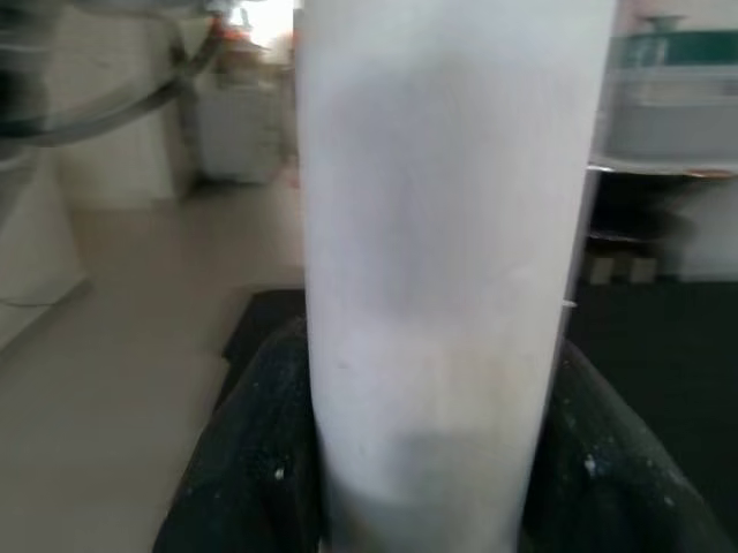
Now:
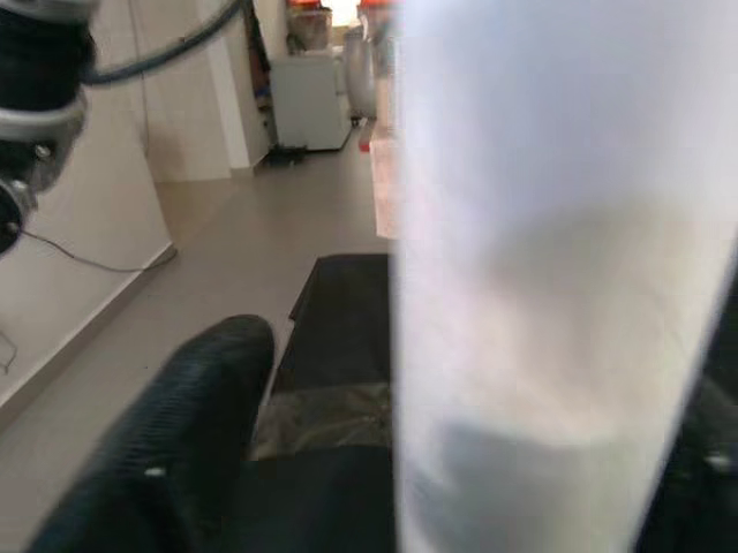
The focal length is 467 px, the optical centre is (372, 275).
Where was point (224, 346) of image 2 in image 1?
on the gripper
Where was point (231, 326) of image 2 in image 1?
on the gripper
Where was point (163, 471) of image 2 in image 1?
on the gripper
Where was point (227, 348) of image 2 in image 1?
on the gripper
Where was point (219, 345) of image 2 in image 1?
on the gripper
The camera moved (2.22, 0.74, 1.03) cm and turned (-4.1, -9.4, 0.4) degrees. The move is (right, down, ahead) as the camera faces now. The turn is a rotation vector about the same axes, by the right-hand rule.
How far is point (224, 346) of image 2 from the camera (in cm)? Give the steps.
Match in image 1: it moves with the camera, so can't triangulate
Depth ≈ 8.2 cm
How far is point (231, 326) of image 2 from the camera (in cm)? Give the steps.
Match in image 1: it moves with the camera, so can't triangulate
Depth ≈ 9.0 cm
